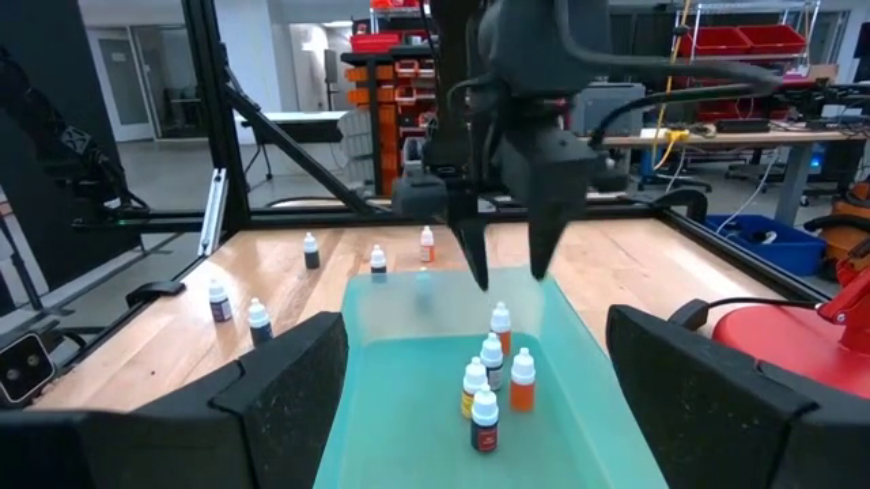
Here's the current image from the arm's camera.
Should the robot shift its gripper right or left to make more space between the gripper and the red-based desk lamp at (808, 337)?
left

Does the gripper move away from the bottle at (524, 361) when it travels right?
Nope

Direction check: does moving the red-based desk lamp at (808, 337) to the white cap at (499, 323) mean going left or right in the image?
left

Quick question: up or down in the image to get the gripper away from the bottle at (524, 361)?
up

